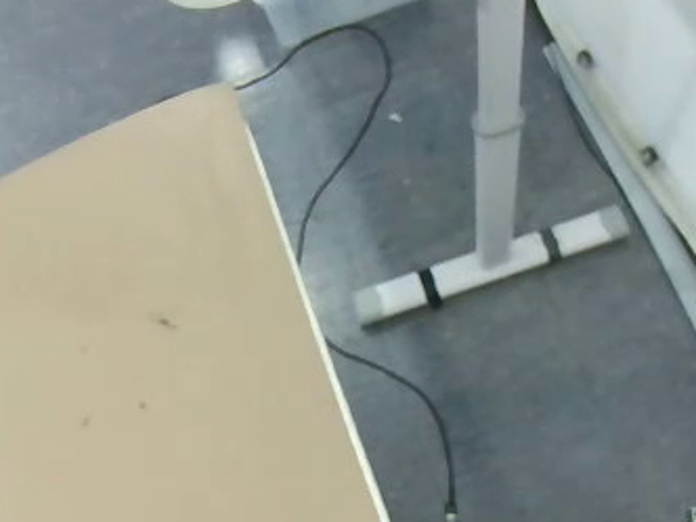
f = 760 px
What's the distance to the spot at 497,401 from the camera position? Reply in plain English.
Approximately 122.5 centimeters.
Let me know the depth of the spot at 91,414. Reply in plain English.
Roughly 36.7 centimeters from the viewpoint.
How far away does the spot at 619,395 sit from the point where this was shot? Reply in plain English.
Estimated at 119.6 centimeters.
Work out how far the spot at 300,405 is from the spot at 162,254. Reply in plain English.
Close to 11.6 centimeters.
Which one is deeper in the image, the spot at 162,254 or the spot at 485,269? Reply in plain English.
The spot at 485,269 sits farther back.
